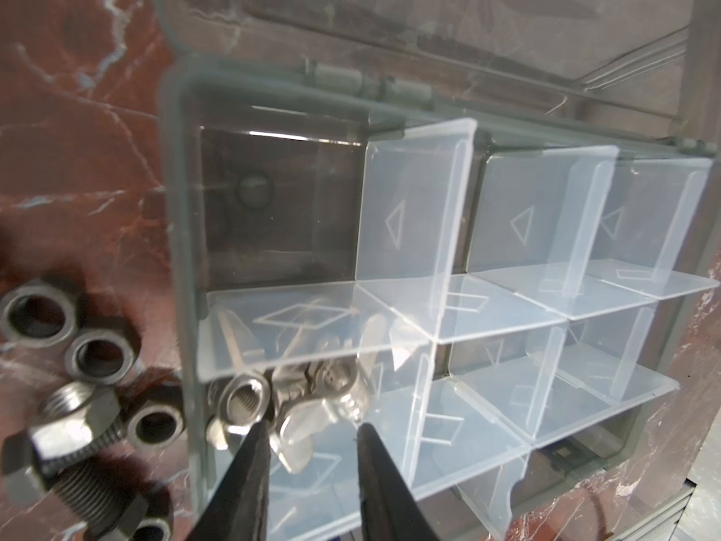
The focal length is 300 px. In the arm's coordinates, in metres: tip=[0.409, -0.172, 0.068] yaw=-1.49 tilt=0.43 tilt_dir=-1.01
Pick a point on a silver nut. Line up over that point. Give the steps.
Silver nut: at (245, 404)
Going straight down, the gripper lands at: (296, 407)
Offset right in the image ≈ -0.018 m
Offset up in the image ≈ 0.003 m
Image right, in the arm's axes = (cos(yaw), sin(yaw)) = (cos(-1.49), sin(-1.49)) = (0.081, -0.997)
Image up, in the arm's axes = (-sin(yaw), cos(yaw)) = (0.997, 0.081)
Move = offset right * image right + offset up * image up = -0.018 * (0.081, -0.997) + 0.003 * (0.997, 0.081) = (0.002, 0.018) m
New position = tip + move = (0.409, -0.172) + (0.002, 0.018) = (0.411, -0.154) m
Length of the move = sqrt(0.002^2 + 0.018^2) = 0.018 m
Lined up before moving (within 0.02 m)? 0.018 < 0.02, so yes
